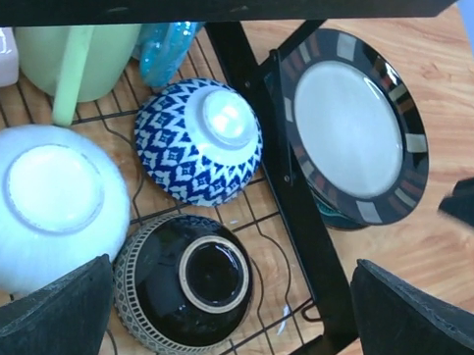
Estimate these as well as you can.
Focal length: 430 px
| the blue-patterned bowl seen at (x=198, y=127) grip opening | 10.3 cm |
| depth reading for the blue-patterned bowl seen at (x=198, y=127) | 32.8 cm |
| the dark bowl seen at (x=184, y=263) depth value | 28.1 cm |
| the green mug seen at (x=74, y=55) depth (from camera) | 26.0 cm |
